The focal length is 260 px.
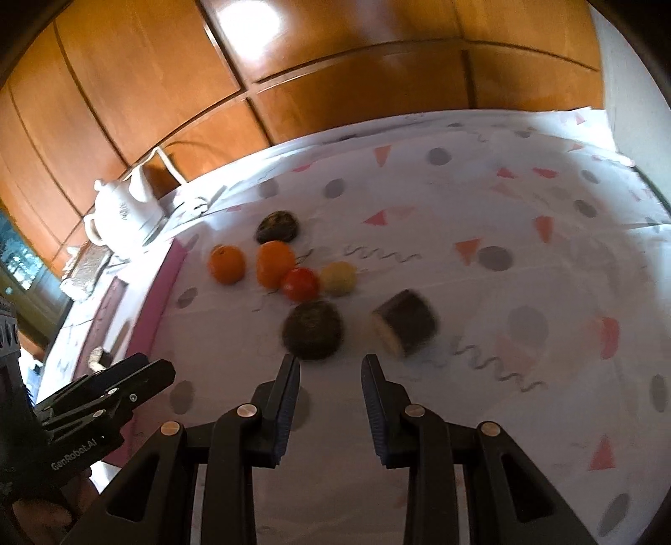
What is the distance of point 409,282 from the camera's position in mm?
188

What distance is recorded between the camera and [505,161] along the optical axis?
23.7cm

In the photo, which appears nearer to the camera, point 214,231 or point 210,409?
point 210,409

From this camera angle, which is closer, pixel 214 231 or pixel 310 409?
pixel 310 409

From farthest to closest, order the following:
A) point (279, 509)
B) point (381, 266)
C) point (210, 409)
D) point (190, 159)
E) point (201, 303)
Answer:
point (190, 159), point (201, 303), point (381, 266), point (210, 409), point (279, 509)

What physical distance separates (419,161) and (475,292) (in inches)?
7.75

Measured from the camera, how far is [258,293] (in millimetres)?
230

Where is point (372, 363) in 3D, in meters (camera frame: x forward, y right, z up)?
(0.110, 0.019, -0.031)

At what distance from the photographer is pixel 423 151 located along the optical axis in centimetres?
27.5

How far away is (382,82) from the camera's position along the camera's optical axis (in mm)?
322

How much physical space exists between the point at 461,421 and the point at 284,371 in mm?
100

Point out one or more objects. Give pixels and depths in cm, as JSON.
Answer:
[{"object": "table", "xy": [482, 210], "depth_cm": 20.9}]

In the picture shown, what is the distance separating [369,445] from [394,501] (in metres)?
0.037

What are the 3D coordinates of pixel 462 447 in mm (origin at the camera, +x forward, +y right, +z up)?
(63, 42, -49)

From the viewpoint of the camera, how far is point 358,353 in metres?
0.165

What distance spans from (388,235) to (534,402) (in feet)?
0.595

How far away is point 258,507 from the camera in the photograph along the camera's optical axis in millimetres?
112

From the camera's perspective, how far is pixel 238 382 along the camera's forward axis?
0.577ft
